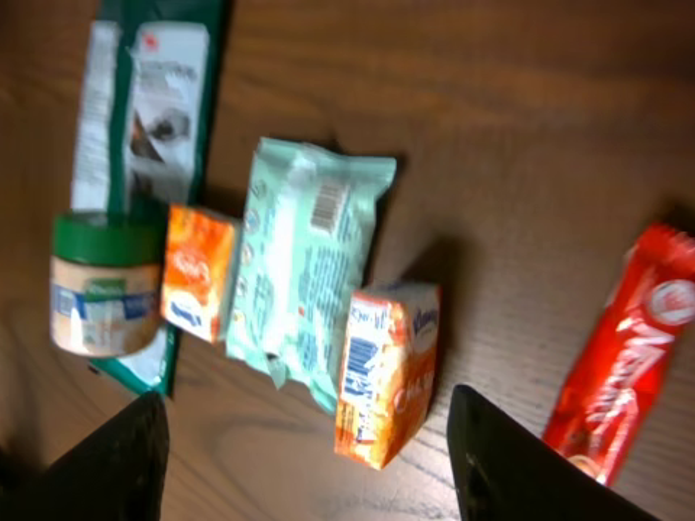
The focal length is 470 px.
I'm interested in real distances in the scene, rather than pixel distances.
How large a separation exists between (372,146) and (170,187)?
0.467ft

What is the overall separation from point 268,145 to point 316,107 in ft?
0.114

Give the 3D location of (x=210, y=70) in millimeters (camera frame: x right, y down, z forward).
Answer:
(-84, -117, 281)

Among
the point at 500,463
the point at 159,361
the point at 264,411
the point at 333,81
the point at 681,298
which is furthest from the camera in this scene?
the point at 159,361

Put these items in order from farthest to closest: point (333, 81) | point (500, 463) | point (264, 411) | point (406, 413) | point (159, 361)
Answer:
point (159, 361), point (264, 411), point (333, 81), point (406, 413), point (500, 463)

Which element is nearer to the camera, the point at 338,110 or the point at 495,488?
the point at 495,488

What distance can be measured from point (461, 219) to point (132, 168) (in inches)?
8.82

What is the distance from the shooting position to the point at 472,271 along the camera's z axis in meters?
0.225

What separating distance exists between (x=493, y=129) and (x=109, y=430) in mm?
197

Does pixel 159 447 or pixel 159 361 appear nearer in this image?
pixel 159 447

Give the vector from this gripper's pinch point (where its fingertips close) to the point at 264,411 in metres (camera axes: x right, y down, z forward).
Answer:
(-0.043, 0.061, 0.199)

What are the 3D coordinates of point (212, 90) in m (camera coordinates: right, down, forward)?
(-0.085, -0.107, 0.286)

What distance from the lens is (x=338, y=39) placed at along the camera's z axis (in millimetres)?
248

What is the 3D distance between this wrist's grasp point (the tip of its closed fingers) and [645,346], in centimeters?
14.4

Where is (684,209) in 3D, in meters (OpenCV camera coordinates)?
(0.125, -0.019, 0.188)

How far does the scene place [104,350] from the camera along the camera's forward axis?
27.3 cm

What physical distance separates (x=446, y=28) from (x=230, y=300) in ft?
0.594

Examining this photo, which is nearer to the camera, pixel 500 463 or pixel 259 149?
pixel 500 463

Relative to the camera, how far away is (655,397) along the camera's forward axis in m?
0.192

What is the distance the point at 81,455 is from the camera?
0.211 ft

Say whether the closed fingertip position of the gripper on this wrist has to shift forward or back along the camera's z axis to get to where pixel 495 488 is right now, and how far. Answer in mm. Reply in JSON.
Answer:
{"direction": "back", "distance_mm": 18}

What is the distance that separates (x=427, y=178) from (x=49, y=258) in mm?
352

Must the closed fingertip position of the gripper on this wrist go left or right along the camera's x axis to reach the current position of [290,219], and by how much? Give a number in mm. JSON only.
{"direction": "left", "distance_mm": 20}

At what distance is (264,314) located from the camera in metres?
0.260

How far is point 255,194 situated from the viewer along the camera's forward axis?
25.6 centimetres

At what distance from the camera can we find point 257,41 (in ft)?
0.894

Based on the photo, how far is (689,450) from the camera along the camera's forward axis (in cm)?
19.3
